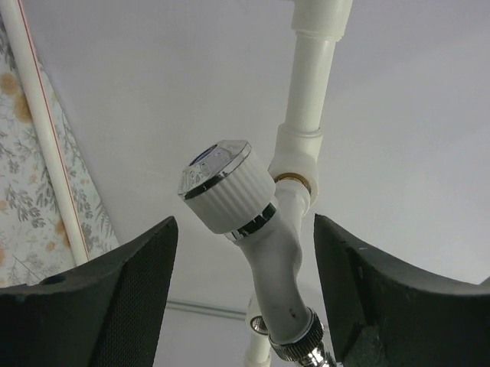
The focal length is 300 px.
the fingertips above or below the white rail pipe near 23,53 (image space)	below
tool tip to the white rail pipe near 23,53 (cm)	44
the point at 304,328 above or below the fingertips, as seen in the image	below
